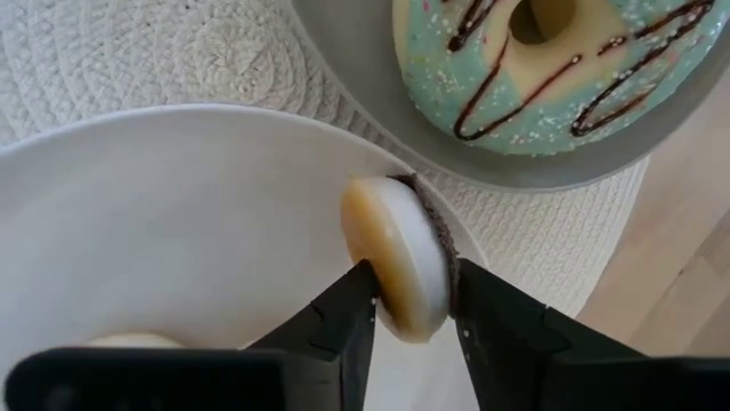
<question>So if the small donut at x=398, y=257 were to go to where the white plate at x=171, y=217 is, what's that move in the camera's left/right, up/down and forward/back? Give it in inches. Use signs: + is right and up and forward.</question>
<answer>[-2.6, +0.4, +0.8]</answer>
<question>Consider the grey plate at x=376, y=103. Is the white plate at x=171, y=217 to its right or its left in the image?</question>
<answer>left</answer>
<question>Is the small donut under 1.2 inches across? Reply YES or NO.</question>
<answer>YES</answer>
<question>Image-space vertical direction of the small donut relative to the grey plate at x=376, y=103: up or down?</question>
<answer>down</answer>
